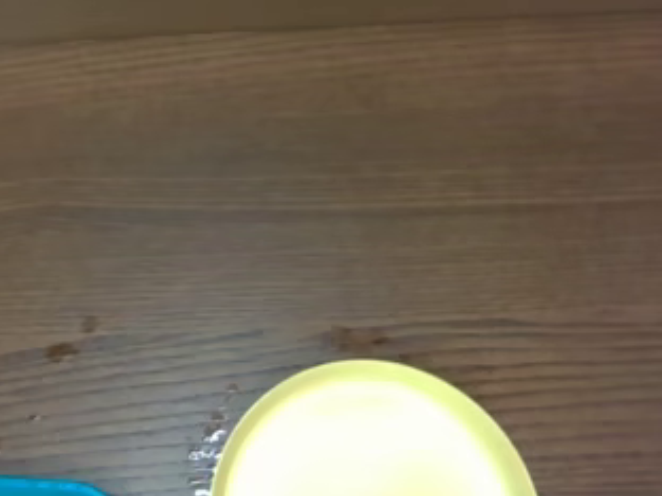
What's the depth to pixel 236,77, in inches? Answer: ~21.6 inches
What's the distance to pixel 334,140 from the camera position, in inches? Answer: ~21.0 inches
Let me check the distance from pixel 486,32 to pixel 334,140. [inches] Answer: ~6.5 inches
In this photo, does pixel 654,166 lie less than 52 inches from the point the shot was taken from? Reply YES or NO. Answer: YES
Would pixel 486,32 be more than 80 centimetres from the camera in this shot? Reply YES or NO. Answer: NO
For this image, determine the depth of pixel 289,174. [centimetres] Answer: ~51.5 centimetres
